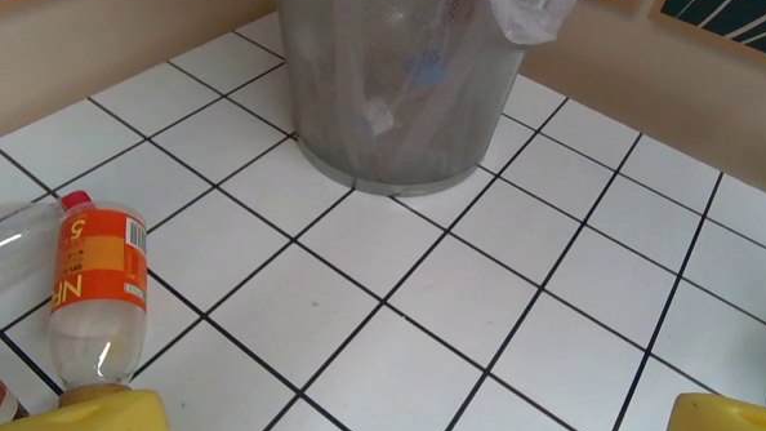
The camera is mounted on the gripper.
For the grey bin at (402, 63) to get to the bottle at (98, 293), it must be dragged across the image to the left.
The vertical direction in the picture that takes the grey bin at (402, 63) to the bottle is down.
